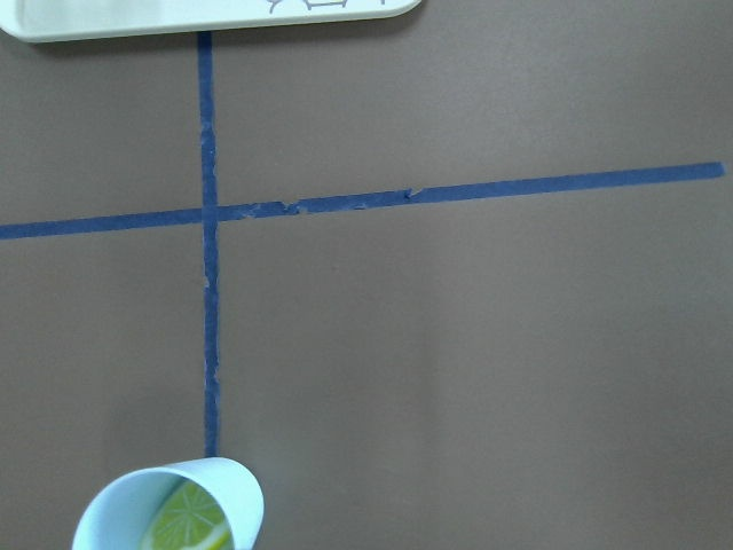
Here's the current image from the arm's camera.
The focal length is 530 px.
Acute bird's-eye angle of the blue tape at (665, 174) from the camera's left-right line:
4 degrees
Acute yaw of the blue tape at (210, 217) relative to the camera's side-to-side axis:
86 degrees
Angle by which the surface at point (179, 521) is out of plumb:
63 degrees
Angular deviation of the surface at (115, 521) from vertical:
13 degrees
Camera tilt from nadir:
9 degrees
